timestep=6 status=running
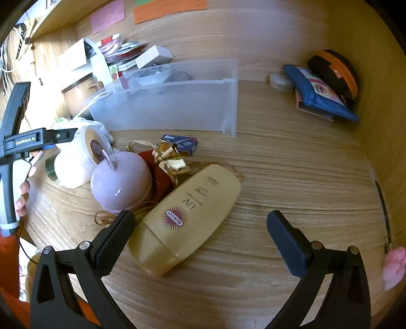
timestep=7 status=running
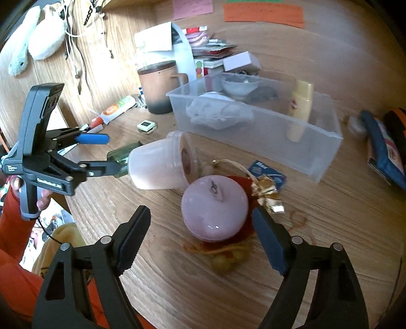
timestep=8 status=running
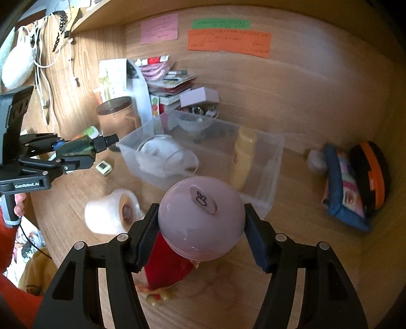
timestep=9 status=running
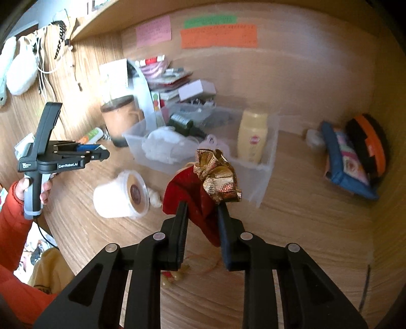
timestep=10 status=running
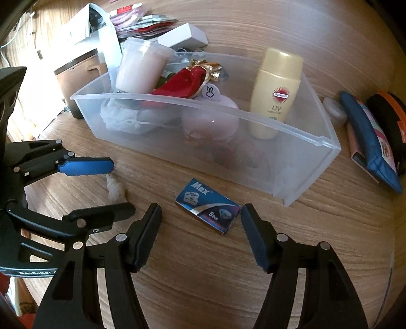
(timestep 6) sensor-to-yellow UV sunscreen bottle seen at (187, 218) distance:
10.3 centimetres
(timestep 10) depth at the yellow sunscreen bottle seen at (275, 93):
12.0 centimetres
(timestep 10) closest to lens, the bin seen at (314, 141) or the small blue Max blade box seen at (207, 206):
the bin
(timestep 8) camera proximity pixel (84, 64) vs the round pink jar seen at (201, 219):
the round pink jar seen at (201, 219)
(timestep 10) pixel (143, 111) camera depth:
10.9 centimetres
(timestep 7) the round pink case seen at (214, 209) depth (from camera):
12.4 centimetres
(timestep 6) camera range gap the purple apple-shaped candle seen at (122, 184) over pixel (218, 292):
3.3 centimetres
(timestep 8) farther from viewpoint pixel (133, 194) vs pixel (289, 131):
pixel (289, 131)
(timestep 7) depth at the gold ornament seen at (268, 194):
14.0 centimetres
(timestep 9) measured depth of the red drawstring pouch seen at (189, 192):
12.5 centimetres
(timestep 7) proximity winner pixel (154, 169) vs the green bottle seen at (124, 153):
pixel (154, 169)
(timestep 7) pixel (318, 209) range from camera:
14.4 centimetres
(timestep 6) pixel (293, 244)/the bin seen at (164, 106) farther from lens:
the bin seen at (164, 106)
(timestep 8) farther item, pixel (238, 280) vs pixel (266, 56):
pixel (266, 56)
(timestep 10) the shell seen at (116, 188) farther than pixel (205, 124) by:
2.7 centimetres
